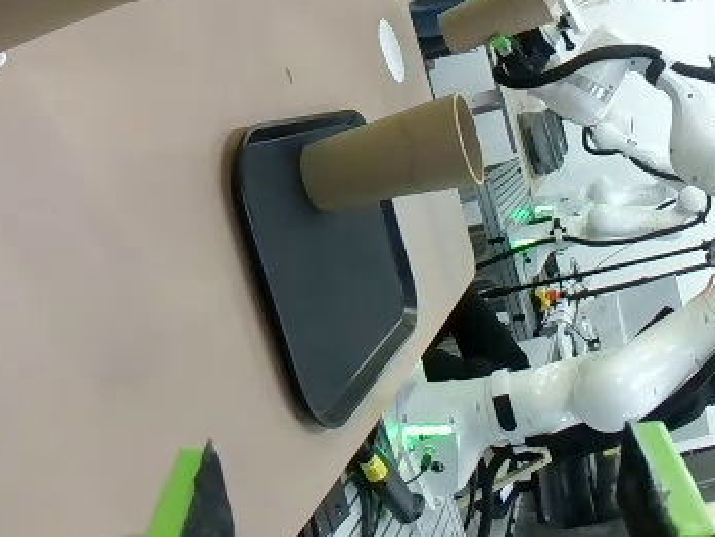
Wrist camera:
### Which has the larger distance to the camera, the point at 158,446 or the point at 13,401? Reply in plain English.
Probably the point at 158,446.

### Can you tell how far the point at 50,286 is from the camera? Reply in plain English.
I'd say 36.4 cm.

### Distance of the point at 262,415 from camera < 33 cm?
nope

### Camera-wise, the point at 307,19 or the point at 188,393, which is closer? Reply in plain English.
The point at 188,393, it seems.

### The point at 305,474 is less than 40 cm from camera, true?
nope

